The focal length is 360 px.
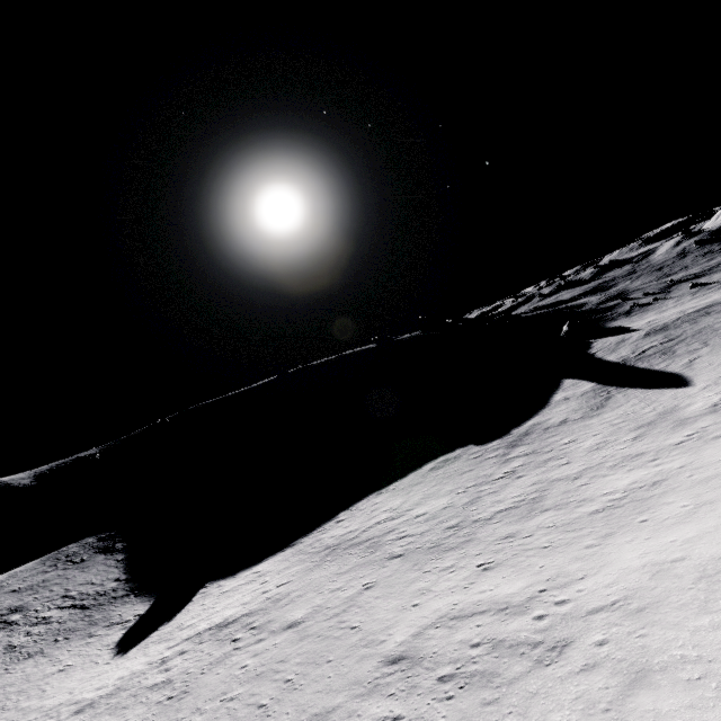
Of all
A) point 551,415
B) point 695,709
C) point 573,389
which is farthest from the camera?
point 573,389

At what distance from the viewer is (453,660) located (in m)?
11.7

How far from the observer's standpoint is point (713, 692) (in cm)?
729

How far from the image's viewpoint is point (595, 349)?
174 feet

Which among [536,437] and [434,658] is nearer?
[434,658]

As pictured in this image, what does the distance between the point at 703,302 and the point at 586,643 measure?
213 ft

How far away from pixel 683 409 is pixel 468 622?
23224 mm

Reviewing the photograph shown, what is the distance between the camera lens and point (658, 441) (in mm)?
22266

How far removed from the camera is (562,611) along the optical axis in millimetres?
11789

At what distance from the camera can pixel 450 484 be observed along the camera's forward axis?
30.5 meters

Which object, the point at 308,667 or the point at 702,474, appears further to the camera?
the point at 702,474

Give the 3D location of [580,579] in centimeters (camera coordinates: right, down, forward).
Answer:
(789, 785, 1291)

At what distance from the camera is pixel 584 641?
33.4ft

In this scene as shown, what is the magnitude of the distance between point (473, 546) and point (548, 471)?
9.78m

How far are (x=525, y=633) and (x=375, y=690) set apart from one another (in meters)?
5.23

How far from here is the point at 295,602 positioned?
21.4 metres

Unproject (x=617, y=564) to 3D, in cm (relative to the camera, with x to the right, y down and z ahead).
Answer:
(908, 721, 1272)

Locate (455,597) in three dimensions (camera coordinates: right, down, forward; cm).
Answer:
(396, 987, 1501)

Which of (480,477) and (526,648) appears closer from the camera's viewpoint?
(526,648)

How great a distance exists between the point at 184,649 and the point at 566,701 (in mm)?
23019

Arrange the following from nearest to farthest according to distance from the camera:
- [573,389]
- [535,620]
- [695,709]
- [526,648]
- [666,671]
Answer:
1. [695,709]
2. [666,671]
3. [526,648]
4. [535,620]
5. [573,389]

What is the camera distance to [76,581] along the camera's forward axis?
40.9 meters

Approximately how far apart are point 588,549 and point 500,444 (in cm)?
2211
